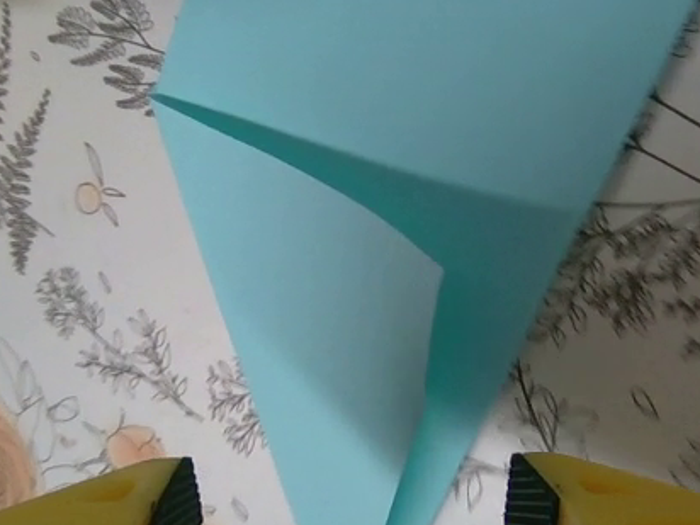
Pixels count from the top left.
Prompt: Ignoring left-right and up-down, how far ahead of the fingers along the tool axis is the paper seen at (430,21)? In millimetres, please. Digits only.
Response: 61

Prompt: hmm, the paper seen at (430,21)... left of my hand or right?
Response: right

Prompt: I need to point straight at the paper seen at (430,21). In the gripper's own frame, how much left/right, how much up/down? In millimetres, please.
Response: right by 15, up by 55

